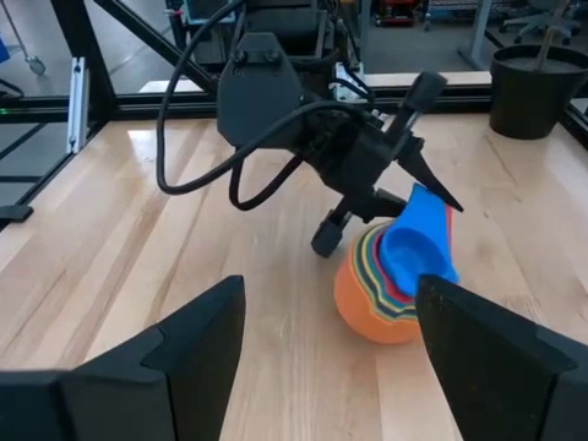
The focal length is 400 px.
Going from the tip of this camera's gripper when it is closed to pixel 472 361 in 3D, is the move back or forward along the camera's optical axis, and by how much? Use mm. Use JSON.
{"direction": "back", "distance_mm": 31}

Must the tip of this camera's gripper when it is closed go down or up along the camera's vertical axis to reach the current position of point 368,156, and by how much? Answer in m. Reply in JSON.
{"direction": "up", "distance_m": 0.067}

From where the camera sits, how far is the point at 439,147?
21.25 inches

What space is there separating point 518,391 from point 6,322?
41.4 cm

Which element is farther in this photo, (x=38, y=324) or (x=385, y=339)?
(x=38, y=324)

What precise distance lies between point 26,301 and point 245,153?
27.1 cm

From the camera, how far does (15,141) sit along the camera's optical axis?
8.214 feet

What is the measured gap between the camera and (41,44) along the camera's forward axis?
11.679 ft

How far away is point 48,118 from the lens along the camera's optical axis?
2.269 ft

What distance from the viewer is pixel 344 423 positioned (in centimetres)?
26.6

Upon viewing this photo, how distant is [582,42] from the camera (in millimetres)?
3176

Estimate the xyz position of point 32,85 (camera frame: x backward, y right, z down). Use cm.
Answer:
(-315.9, -211.7, -109.6)

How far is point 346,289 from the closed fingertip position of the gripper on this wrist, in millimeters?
187

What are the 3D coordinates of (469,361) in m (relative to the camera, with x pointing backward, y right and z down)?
(-0.079, 0.035, 0.028)

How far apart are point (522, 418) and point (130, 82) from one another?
331.8 centimetres

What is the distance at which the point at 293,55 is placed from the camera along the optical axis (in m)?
0.322

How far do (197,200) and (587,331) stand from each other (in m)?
0.401

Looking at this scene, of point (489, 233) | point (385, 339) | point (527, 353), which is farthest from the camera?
point (489, 233)

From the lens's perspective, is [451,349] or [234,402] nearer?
[451,349]

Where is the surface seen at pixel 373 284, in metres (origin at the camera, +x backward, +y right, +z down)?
(-0.274, 0.055, 0.045)

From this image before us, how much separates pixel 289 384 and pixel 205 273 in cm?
14.2

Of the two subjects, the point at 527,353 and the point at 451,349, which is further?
the point at 451,349

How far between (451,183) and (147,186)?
1.244ft

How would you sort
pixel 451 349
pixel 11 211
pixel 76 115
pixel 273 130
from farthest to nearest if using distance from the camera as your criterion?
pixel 76 115 > pixel 11 211 > pixel 273 130 > pixel 451 349

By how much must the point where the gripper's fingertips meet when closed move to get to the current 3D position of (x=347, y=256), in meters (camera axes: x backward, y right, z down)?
(-0.190, 0.031, 0.008)

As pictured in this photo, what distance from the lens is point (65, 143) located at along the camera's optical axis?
24.98 inches

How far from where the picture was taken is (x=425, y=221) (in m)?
0.302
